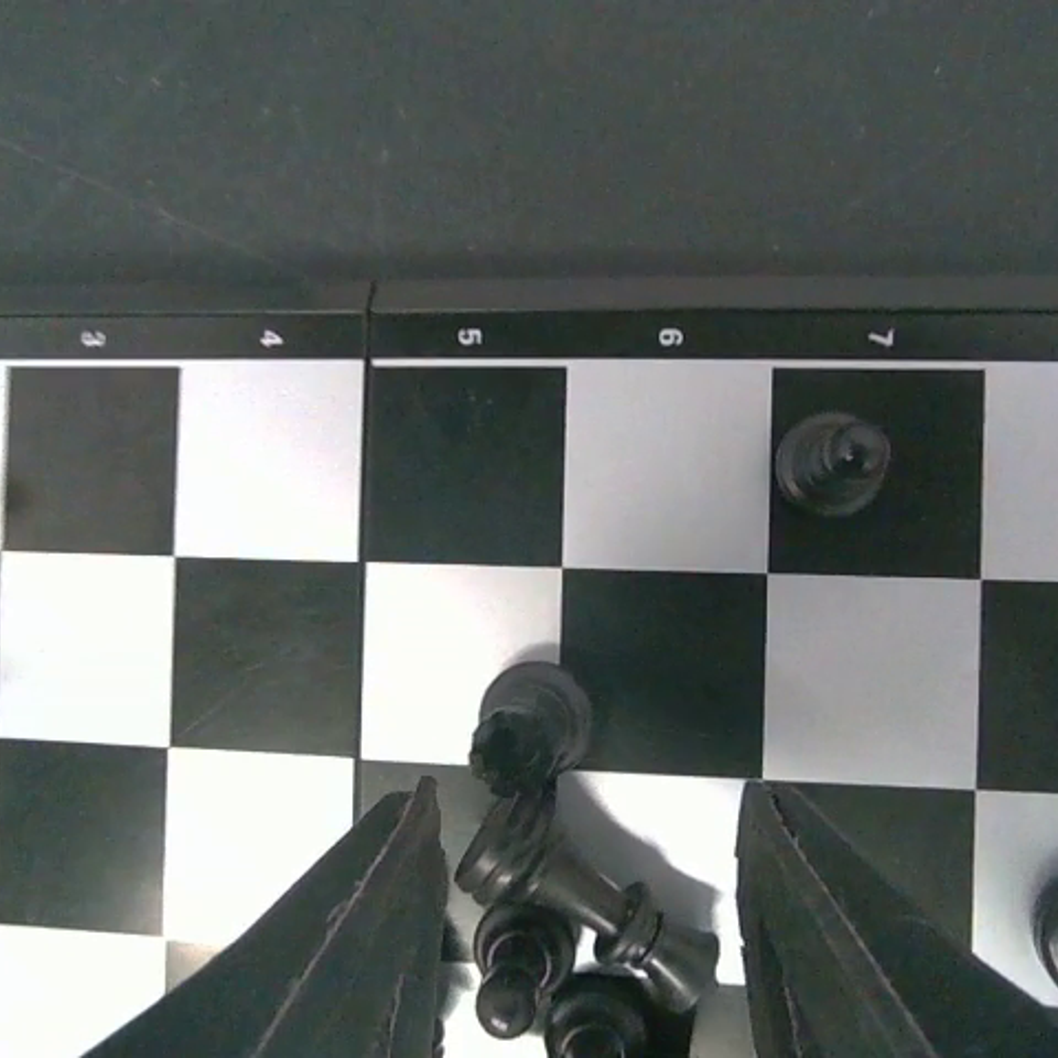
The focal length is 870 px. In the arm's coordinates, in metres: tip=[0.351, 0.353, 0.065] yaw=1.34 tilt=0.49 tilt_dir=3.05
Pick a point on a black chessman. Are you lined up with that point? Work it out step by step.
Black chessman: at (521, 858)
Going straight down, the gripper lands at: (606, 754)
Gap right in the picture ≈ -0.012 m
Gap up in the picture ≈ -0.011 m
Picture right, in the arm's axes = (cos(yaw), sin(yaw)) = (cos(1.34), sin(1.34)) = (0.229, 0.973)
Picture up, in the arm's axes = (-sin(yaw), cos(yaw)) = (-0.973, 0.229)
Move = gap right × picture right + gap up × picture up = -0.012 × (0.229, 0.973) + (-0.011) × (-0.973, 0.229) = (0.008, -0.014) m
Goal = tip + move = (0.351, 0.353) + (0.008, -0.014) = (0.359, 0.339) m
Length of the move = √(0.008² + (-0.014)²) = 0.016 m
Lined up (within 0.02 m)? 0.016 < 0.02, so yes
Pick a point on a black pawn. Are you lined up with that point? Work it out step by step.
Black pawn: at (525, 946)
Going straight down, the gripper lands at: (606, 754)
Gap right in the picture ≈ -0.011 m
Gap up in the picture ≈ -0.026 m
Picture right, in the arm's axes = (cos(yaw), sin(yaw)) = (cos(1.34), sin(1.34)) = (0.229, 0.973)
Picture up, in the arm's axes = (-sin(yaw), cos(yaw)) = (-0.973, 0.229)
Move = gap right × picture right + gap up × picture up = -0.011 × (0.229, 0.973) + (-0.026) × (-0.973, 0.229) = (0.023, -0.017) m
Goal = tip + move = (0.351, 0.353) + (0.023, -0.017) = (0.374, 0.336) m
Length of the move = √(0.023² + (-0.017)²) = 0.029 m
Lined up (within 0.02 m)? 0.029 ≥ 0.02, so no
